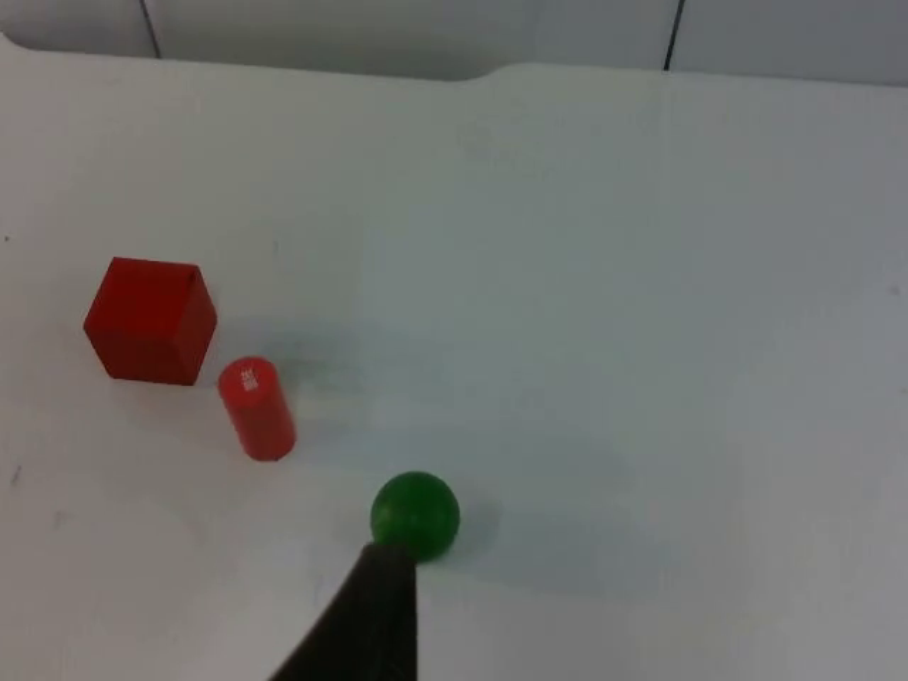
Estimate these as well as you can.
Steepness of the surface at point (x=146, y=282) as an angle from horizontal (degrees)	1
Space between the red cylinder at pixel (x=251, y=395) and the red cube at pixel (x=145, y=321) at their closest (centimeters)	4
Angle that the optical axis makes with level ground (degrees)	53
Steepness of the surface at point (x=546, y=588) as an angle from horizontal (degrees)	0
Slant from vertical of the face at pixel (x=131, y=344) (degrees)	1
